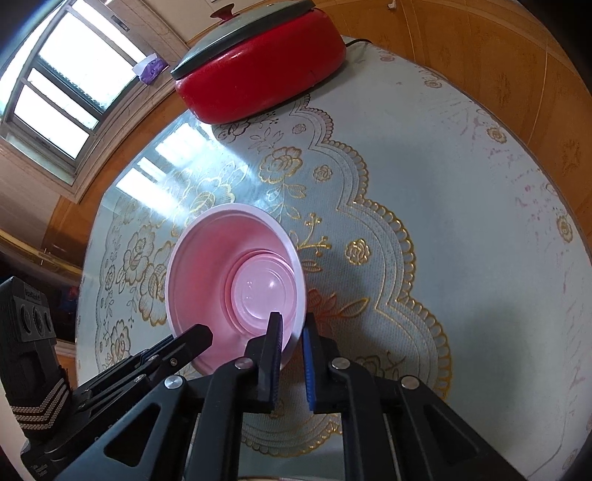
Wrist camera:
Operator: The surface at (465, 143): more than 15 inches from the lens or not?
[1] No [2] Yes
Robot: [1] No
Operator: Is the surface at (288, 441) more remote from the camera than the surface at (362, 102)?
[1] Yes [2] No
Robot: [2] No
Operator: Judging from the image, how far is the surface at (295, 410) from the surface at (362, 102)?
[1] 52.1 inches [2] 26.5 inches [3] 6.8 inches [4] 13.5 inches
Robot: [4] 13.5 inches
Operator: Find the depth of the surface at (406, 231).
[1] 30.2 inches [2] 10.7 inches [3] 6.4 inches [4] 18.0 inches
Robot: [3] 6.4 inches
